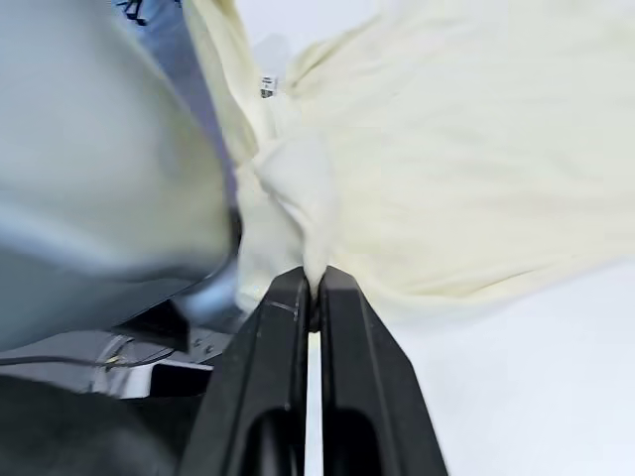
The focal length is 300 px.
Q: Say the depth of pixel (313, 266).
A: 8.8 cm
Q: Tell me the distance between the camera and pixel (400, 236).
A: 19.5 cm
Q: how much further is pixel (296, 206) than pixel (375, 342) from the cam
A: 3.7 cm
Q: Checking: how far is pixel (18, 213) from pixel (400, 236)?
A: 17.9 cm
Q: What's the distance between pixel (296, 206) and pixel (375, 342)?
A: 5.4 cm
Q: What depth does the camera see pixel (18, 213) at?
A: 8.9 cm
Q: Along the viewing direction, how far away is pixel (314, 245)?
A: 9.2 cm
